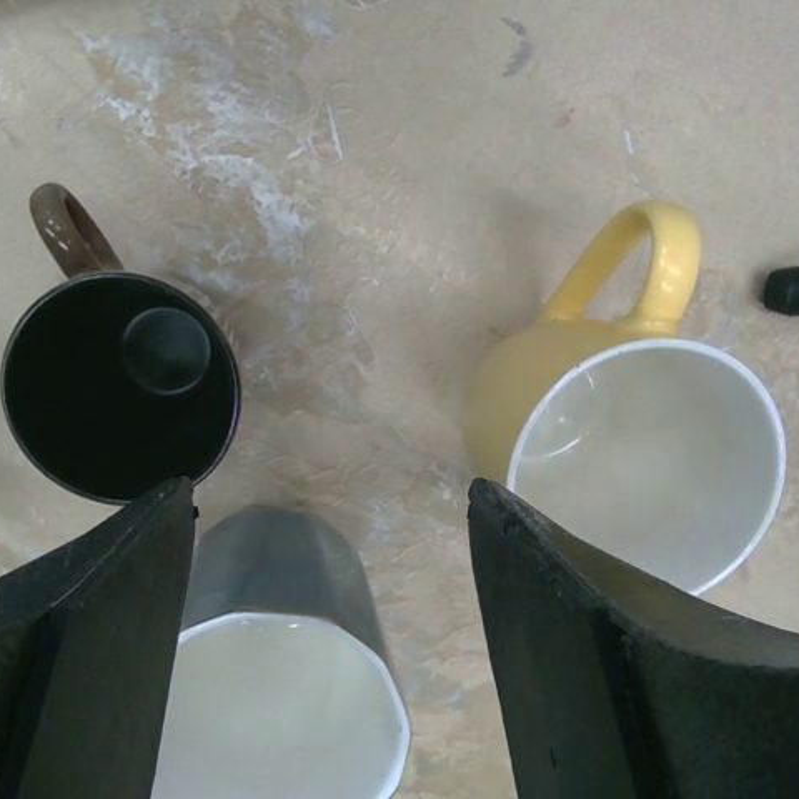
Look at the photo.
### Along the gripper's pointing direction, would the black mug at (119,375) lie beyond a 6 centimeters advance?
yep

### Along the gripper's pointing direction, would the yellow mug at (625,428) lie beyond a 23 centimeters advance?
nope

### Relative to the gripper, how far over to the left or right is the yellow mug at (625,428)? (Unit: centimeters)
Close to 11 centimeters right.

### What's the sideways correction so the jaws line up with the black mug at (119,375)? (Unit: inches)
My estimate is 3 inches left.

